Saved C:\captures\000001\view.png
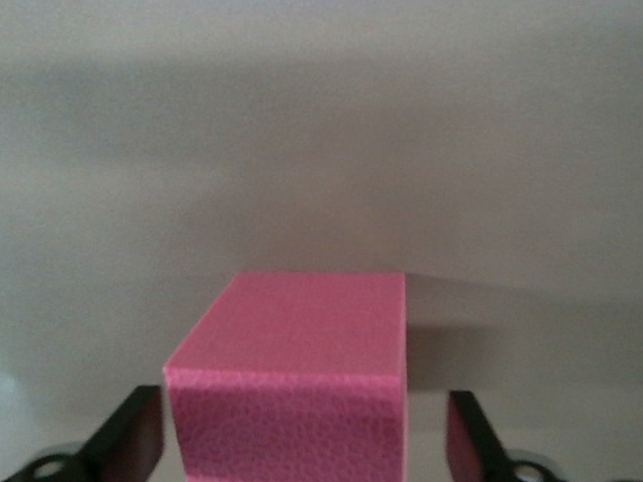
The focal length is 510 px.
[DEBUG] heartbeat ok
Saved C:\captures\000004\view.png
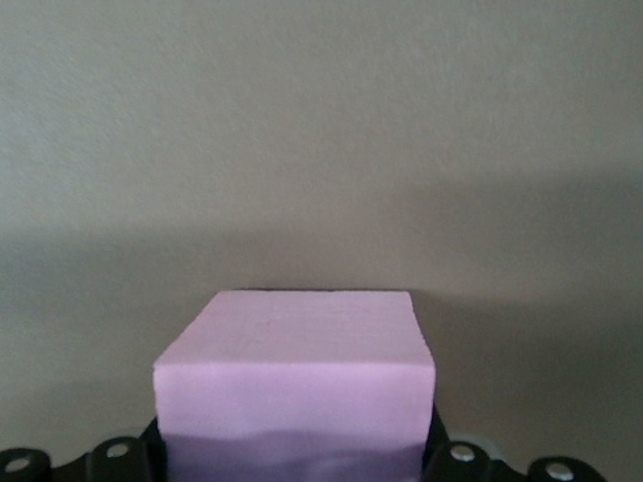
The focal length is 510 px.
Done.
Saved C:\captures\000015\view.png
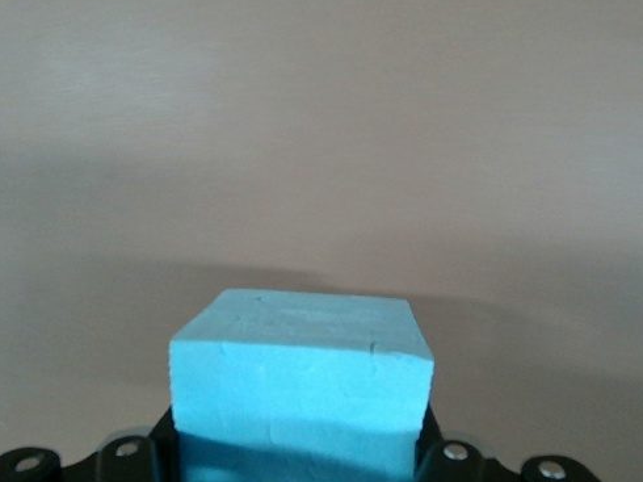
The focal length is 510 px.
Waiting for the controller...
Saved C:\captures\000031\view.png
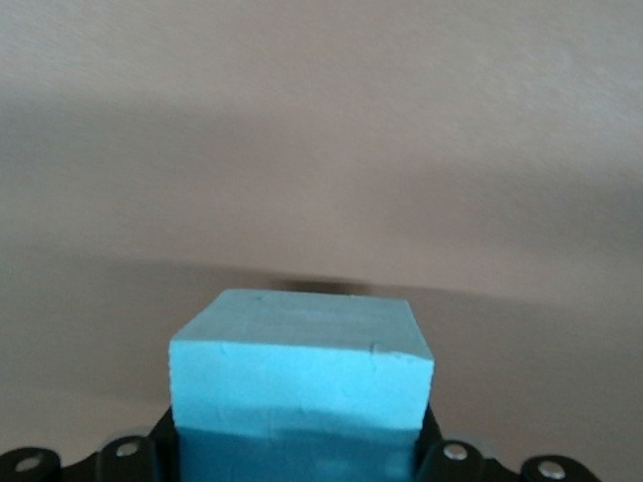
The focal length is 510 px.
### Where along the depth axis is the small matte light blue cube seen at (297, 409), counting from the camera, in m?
0.130 metres

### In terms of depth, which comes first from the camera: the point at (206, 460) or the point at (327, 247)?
the point at (206, 460)

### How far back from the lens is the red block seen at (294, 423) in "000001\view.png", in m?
0.125 metres

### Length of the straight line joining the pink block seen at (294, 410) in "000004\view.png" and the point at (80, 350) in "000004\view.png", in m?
0.097 metres

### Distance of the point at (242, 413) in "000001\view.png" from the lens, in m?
0.126 metres

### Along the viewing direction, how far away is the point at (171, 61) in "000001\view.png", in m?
0.147 metres

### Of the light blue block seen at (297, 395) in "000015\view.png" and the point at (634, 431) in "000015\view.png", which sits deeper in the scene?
the point at (634, 431) in "000015\view.png"

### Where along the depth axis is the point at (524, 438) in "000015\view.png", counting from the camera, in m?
0.236 metres

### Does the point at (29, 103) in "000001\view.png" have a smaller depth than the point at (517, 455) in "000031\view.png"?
yes

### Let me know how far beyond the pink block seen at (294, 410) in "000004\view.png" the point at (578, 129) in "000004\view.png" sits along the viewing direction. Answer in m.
0.043 metres

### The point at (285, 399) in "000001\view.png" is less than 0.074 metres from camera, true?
no

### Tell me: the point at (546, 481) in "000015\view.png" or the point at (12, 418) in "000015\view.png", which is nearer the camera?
the point at (546, 481) in "000015\view.png"

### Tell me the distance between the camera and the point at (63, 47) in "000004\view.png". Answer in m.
0.163 metres

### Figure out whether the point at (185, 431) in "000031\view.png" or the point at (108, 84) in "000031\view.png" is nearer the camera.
the point at (185, 431) in "000031\view.png"

